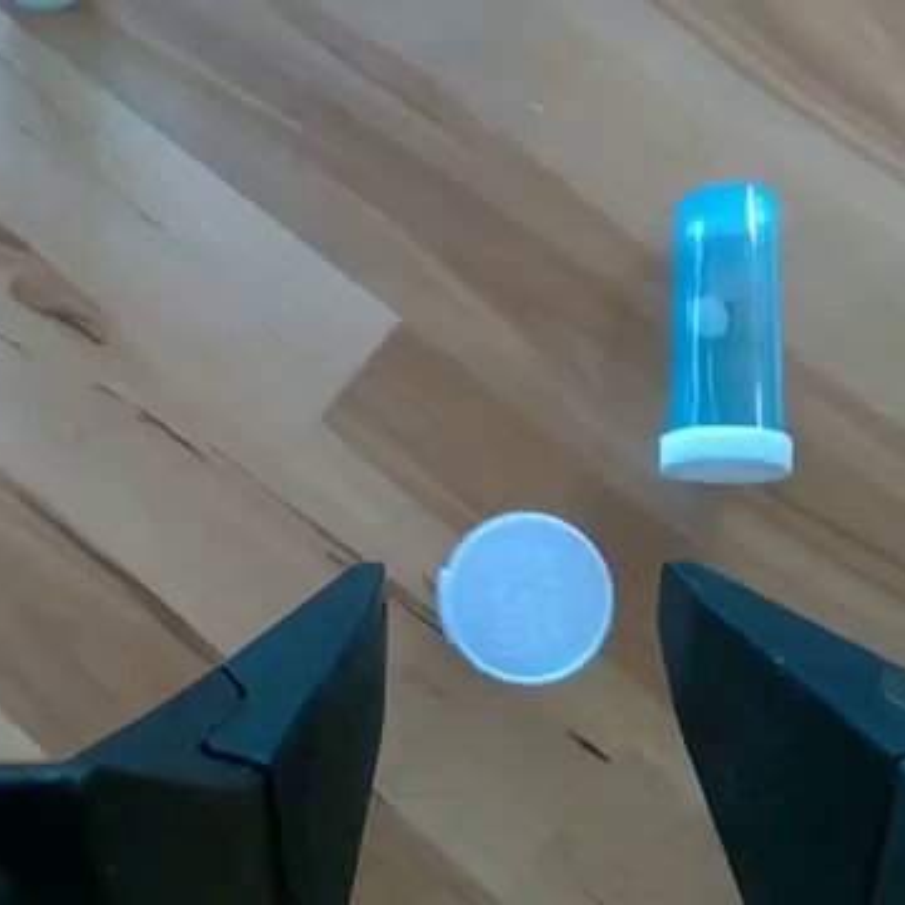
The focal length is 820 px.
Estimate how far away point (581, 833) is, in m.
0.18
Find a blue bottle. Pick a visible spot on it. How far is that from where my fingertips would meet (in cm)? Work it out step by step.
Where the fingertips would meet: at (536, 593), depth ≈ 10.9 cm
Blue bottle: at (727, 333), depth ≈ 17.0 cm
Ahead = object depth - fingertip depth = 17.0 - 10.9 = 6.1 cm
Right of the fingertips ≈ 4.6 cm
Down from the fingertips ≈ -4.4 cm
Distance = √(ahead² + right² + down²) = √(6.1² + 4.6² + (-4.4)²) = 8.8 cm
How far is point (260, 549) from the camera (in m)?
0.19
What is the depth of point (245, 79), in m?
0.21
